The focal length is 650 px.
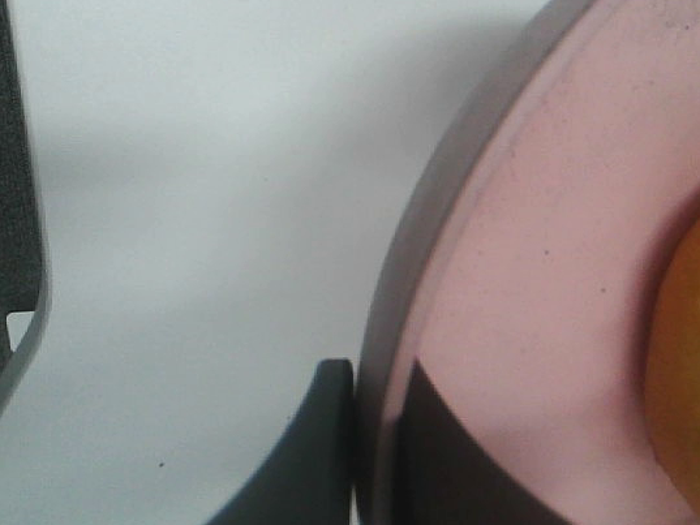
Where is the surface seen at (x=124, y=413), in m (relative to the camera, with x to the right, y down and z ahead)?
(-0.069, 0.046, 0.202)

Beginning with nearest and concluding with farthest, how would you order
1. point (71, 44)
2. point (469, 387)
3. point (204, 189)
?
1. point (469, 387)
2. point (71, 44)
3. point (204, 189)

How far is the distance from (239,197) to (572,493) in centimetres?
12.0

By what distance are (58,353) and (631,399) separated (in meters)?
0.149

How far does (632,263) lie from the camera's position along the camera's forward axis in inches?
5.20

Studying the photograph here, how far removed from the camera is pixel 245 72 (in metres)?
0.186

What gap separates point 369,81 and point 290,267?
0.213 ft

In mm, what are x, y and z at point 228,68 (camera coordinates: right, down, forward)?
(-34, -55, 183)

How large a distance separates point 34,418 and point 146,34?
11.2cm

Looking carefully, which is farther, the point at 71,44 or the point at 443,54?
the point at 443,54

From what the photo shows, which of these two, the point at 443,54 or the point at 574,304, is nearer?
the point at 574,304

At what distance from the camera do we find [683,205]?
0.430 feet

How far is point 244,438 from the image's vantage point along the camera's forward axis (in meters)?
0.227

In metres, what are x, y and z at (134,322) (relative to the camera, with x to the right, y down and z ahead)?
(-0.063, 0.018, 0.194)

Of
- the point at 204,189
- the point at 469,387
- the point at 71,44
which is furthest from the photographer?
the point at 204,189

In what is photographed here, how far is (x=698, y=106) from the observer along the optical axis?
12.1cm

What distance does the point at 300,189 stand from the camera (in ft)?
0.674

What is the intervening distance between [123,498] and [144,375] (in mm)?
42

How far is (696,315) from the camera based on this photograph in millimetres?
129

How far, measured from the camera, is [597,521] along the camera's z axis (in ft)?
0.464

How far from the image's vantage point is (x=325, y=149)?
0.672 ft

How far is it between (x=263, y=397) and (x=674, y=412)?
132mm

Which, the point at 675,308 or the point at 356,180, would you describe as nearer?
the point at 675,308
